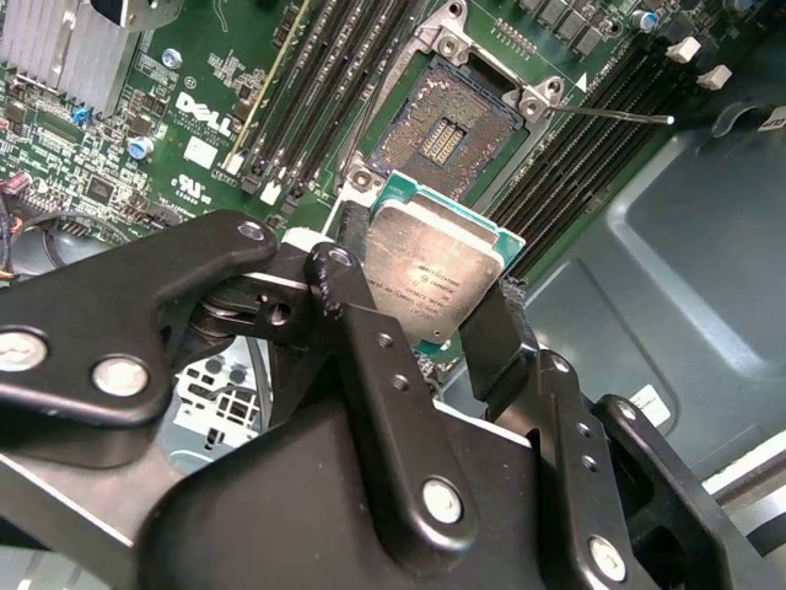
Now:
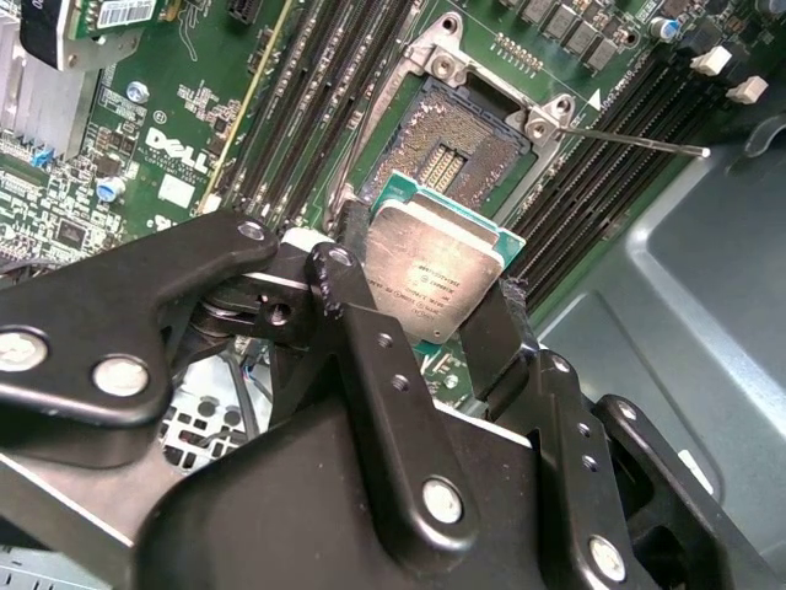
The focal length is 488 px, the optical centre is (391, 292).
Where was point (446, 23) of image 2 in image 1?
[452, 8]
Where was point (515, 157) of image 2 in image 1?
[509, 132]
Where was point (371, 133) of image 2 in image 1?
[381, 105]
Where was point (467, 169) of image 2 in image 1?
[466, 141]
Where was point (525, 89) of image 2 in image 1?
[520, 70]
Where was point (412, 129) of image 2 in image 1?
[418, 103]
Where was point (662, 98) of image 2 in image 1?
[641, 84]
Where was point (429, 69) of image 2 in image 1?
[435, 48]
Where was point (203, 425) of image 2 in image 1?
[210, 381]
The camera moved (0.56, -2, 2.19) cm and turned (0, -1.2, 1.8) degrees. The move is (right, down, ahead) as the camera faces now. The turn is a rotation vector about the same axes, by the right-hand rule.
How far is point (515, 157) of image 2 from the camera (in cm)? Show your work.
In image 1: (509, 132)
Lens distortion: small
Without the rotation = (509, 132) rotated by (0, 1.2, -1.8) degrees = (515, 127)
Shift in y = 127 - 157 = -30 px
Pixels from centre = 127 - 292 = -165 px
Depth = (focal length × move down - pixels from centre × move ahead) / shift = (488 × (-2) - (-165) × 2.19) / (-30) = (-976 - (-361.35)) / (-30) = -614.65 / (-30) = 20.5 cm
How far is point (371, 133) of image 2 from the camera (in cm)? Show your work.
In image 1: (381, 105)
Lens distortion: small
Without the rotation = (381, 105) rotated by (0, 1.2, -1.8) degrees = (385, 105)
Shift in y = 105 - 133 = -28 px
Pixels from centre = 105 - 292 = -187 px
Depth = (focal length × move down - pixels from centre × move ahead) / shift = (488 × (-2) - (-187) × 2.19) / (-28) = (-976 - (-409.53)) / (-28) = -566.47 / (-28) = 20.2 cm
